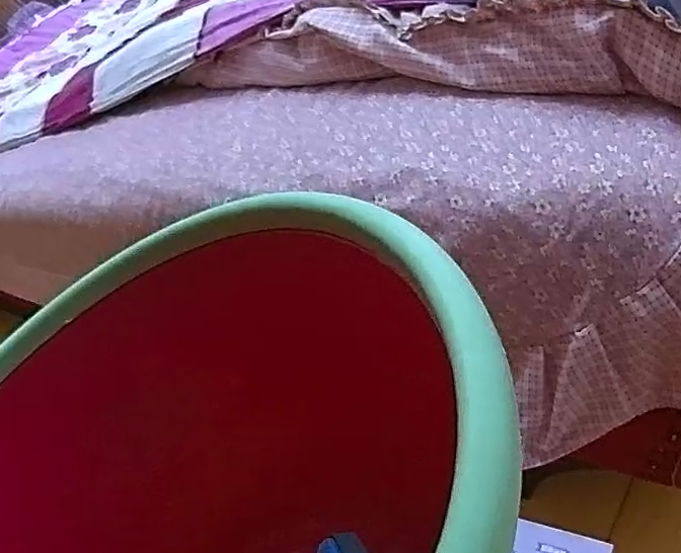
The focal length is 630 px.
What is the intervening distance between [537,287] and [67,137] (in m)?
0.838

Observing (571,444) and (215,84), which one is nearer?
(571,444)

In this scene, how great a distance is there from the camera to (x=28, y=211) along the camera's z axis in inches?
35.44

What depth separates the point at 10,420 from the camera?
25.2 centimetres

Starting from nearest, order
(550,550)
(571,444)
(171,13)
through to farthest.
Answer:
(550,550) < (571,444) < (171,13)

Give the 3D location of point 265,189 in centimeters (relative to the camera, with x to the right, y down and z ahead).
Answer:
(-6.9, -8.3, 59.3)

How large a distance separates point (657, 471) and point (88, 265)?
2.648ft

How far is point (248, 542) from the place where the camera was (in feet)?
1.079

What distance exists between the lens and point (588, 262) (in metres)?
0.421

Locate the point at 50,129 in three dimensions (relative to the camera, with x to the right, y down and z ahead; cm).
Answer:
(-52.6, -29.5, 107.1)

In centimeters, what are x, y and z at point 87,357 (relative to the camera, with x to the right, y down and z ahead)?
(-11.7, 3.7, 27.3)

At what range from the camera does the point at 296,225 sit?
23.9 centimetres

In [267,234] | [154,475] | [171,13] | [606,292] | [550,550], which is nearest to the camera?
[267,234]

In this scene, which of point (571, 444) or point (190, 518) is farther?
point (571, 444)

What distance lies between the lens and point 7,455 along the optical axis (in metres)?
0.248

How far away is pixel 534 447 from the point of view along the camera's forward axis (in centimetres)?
51.9

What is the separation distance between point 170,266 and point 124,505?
0.418 feet

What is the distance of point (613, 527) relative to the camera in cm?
65.5

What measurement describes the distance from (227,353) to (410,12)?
437 mm

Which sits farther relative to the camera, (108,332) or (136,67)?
(136,67)

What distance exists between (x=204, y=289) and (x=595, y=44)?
34.8 centimetres

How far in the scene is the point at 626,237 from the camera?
0.397 m

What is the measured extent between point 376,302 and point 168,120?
2.216 ft
